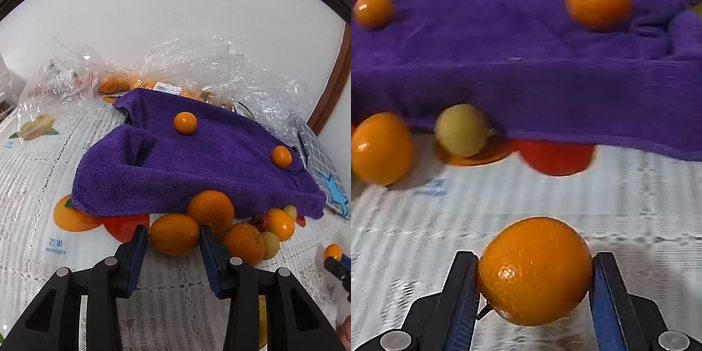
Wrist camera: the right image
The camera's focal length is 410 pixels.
Between the worktop at <659, 199> and the orange at <535, 271>, what's closest to the camera?
the orange
What's the distance to the surface at <606, 140> from the camera position? I need it in millimeters.
189 millimetres
For this image, determine the depth of the surface at <571, 257>. I need it in millimeters.
107 millimetres
